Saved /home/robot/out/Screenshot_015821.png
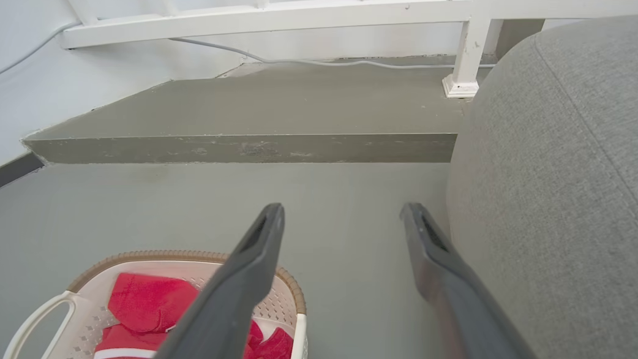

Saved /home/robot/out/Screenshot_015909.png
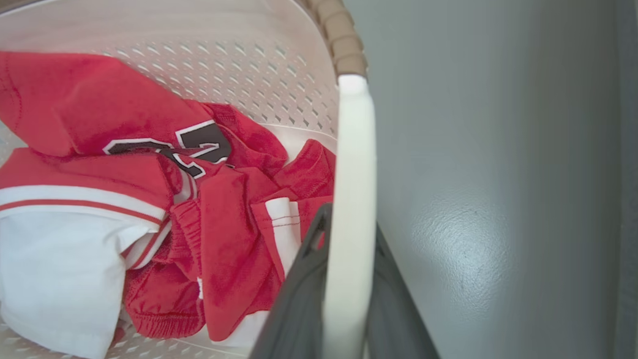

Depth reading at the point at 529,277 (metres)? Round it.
around 0.22 metres

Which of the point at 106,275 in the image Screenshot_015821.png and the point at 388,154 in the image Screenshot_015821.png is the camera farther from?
the point at 388,154 in the image Screenshot_015821.png

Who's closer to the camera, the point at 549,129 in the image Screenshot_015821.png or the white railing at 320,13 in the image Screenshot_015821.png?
the point at 549,129 in the image Screenshot_015821.png

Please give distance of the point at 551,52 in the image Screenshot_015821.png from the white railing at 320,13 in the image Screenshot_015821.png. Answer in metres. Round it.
around 0.43 metres

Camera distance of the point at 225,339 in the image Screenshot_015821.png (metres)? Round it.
around 0.07 metres

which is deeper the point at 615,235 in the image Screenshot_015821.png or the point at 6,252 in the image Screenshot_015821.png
the point at 6,252 in the image Screenshot_015821.png

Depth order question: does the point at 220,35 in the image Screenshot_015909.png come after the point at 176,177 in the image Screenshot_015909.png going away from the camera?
no

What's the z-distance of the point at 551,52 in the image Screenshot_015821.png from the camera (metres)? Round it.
around 0.23 metres

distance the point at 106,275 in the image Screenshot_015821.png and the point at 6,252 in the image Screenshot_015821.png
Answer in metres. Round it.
around 0.42 metres

